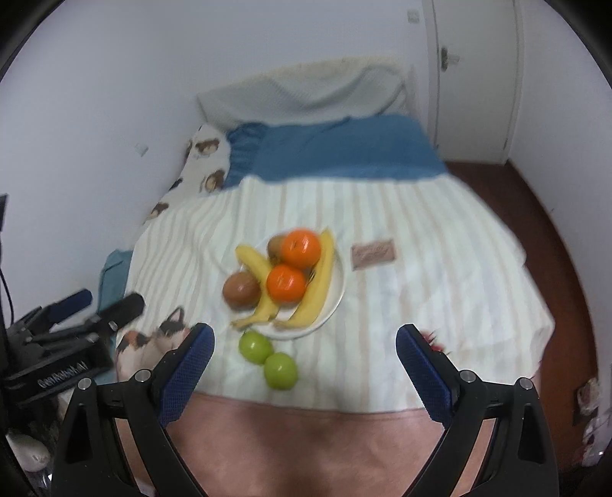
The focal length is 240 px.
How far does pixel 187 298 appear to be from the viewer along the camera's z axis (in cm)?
42.3

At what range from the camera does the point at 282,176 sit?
1142 millimetres

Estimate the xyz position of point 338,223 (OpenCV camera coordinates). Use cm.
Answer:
(6.6, -6.8, 45.0)

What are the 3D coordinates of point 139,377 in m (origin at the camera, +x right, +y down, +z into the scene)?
(-0.061, 0.044, 0.064)

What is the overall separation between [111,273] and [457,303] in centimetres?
116.4

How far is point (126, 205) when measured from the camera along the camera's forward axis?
90.9 centimetres

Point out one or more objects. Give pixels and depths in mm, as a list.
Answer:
- plate (339, 298): 364 mm

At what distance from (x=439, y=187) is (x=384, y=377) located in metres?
0.403

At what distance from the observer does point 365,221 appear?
0.435 m

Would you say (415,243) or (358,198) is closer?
(415,243)

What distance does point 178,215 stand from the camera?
541 mm

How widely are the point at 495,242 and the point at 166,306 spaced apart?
620 millimetres

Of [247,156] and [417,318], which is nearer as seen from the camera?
[417,318]

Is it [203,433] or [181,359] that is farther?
[203,433]

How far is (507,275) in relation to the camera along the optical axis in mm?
268

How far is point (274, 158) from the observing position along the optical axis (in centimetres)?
125.8

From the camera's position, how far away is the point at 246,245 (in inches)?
17.55

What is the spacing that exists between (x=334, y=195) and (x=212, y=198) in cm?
31.1
